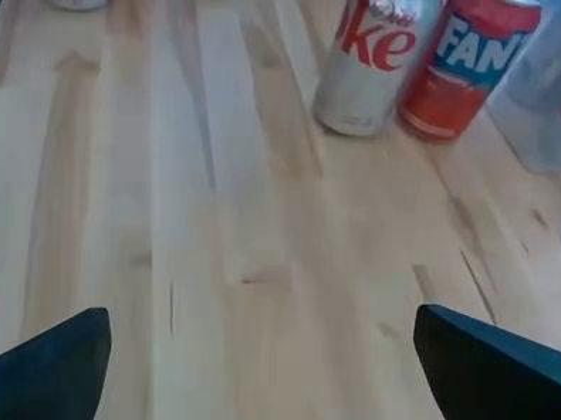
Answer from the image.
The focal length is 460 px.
1. Starting from the centre of the picture, which direction leads away from the silver soda can seen at (385, 29), left or right?
Left.
2. If a visual-servo error is the silver soda can seen at (385, 29)'s pixel position minus the red can seen at (490, 26)'s, does the x part of that error point left or right?
Left.
